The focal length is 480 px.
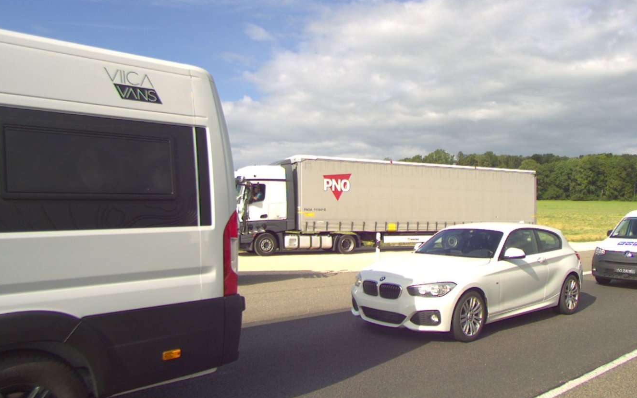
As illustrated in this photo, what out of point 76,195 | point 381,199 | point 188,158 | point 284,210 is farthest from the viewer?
point 381,199

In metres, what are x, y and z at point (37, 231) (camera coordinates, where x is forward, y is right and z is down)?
(2.72, -1.54, 0.17)

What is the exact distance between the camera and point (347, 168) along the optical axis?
2094 centimetres

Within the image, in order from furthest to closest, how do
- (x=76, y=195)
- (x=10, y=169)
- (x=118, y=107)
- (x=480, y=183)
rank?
(x=480, y=183) > (x=10, y=169) > (x=118, y=107) > (x=76, y=195)

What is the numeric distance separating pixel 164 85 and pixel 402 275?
3638 mm

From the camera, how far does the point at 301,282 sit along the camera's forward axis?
11.1 metres

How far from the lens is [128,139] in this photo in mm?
3084

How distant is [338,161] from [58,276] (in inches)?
721

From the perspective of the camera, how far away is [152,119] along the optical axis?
10.5 ft

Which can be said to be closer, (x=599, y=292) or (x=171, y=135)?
(x=171, y=135)

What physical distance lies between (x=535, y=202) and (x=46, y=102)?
2588 centimetres

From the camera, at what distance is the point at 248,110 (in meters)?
3.57

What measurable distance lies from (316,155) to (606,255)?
41.1 feet

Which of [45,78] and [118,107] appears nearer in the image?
[45,78]

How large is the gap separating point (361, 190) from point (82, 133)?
18.6 m

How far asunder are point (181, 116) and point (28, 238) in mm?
1161

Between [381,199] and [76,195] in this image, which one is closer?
[76,195]

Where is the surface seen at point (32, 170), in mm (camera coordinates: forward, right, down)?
(4400, -2514, -236)

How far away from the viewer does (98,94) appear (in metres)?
3.03

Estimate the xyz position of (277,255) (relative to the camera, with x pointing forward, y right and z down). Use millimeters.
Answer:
(19572, -1624, 2233)

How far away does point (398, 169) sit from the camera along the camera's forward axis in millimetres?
21957

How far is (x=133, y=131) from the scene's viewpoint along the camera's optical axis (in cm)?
310

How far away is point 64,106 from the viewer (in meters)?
2.89
